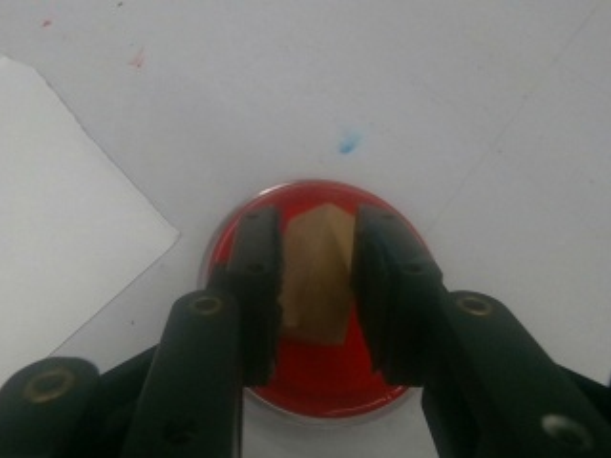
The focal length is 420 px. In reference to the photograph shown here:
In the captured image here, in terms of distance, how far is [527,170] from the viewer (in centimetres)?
18.4

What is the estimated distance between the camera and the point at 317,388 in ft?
0.399

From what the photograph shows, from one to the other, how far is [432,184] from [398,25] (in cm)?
8.8

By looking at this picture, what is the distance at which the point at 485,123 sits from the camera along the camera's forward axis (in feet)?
0.625

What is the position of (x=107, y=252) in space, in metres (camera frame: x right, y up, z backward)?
(-0.067, -0.008, -0.137)

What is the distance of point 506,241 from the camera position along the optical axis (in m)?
0.168

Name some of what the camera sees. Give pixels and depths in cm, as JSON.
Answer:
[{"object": "tan stamp block", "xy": [316, 277], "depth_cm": 9.9}]

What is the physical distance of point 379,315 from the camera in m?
0.083

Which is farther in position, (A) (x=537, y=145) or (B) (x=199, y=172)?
(A) (x=537, y=145)

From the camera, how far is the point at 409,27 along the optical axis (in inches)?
8.12

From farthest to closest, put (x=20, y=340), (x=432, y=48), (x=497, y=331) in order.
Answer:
(x=432, y=48), (x=20, y=340), (x=497, y=331)

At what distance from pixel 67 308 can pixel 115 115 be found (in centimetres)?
7.7

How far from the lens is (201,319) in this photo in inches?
2.64

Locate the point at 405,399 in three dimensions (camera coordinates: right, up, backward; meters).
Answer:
(0.032, -0.056, -0.137)

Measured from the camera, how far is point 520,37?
21.8cm

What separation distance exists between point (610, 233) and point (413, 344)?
0.483 feet
